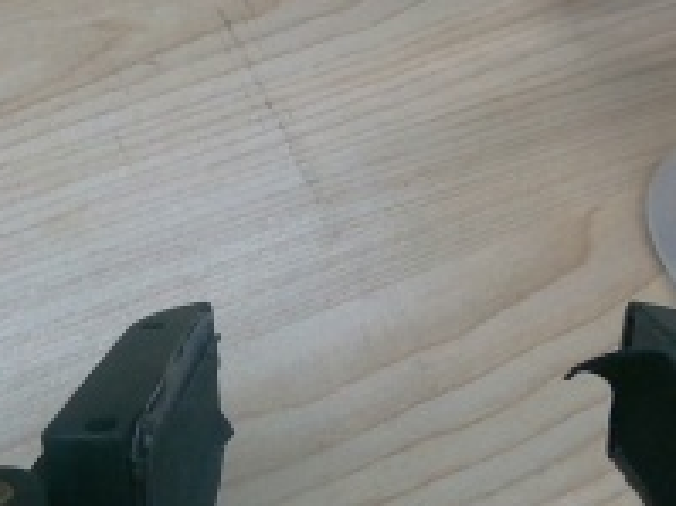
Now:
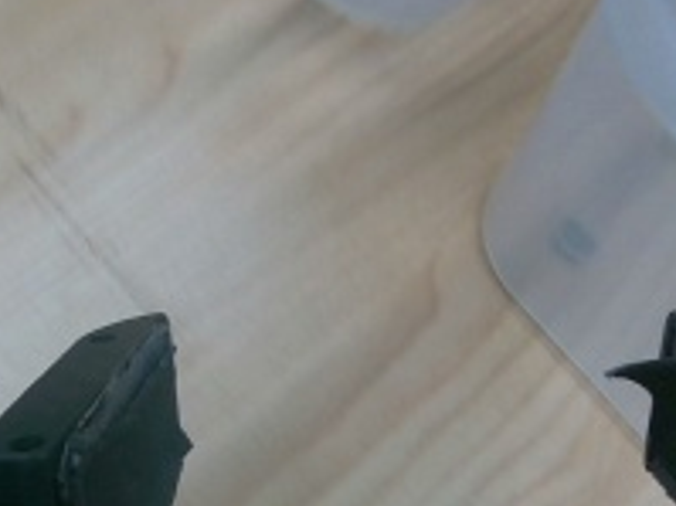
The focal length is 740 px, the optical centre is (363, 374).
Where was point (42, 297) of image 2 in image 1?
[210, 136]
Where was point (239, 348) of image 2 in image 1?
[387, 236]
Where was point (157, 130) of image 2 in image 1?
[357, 23]
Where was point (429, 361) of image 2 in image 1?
[569, 303]
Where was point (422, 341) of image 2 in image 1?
[567, 282]
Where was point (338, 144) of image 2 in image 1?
[523, 83]
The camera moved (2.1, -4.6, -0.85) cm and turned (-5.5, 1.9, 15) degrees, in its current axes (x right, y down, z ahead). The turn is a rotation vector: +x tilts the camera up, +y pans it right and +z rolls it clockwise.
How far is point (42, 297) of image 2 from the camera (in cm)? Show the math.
Match in image 1: (210, 136)
Lens distortion: small
With the camera's turn undone = (210, 136) rotated by (5.5, -1.9, -15) degrees = (110, 107)
Disparity in y = 107 - 297 = -190 px
Pixels from centre = 107 - 374 = -267 px
Depth = (focal length * move down - pixels from centre * move ahead) / disparity = (740 * (-4.6) - (-267) * (-0.85)) / (-190) = (-3404 - 226.95) / (-190) = -3630.95 / (-190) = 19.1 cm
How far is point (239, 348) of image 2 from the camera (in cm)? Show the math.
Match in image 1: (387, 236)
Lens distortion: small
With the camera's turn undone = (387, 236) rotated by (5.5, -1.9, -15) degrees = (316, 163)
Disparity in y = 163 - 348 = -185 px
Pixels from centre = 163 - 374 = -211 px
Depth = (focal length * move down - pixels from centre * move ahead) / disparity = (740 * (-4.6) - (-211) * (-0.85)) / (-185) = (-3404 - 179.35) / (-185) = -3583.35 / (-185) = 19.4 cm
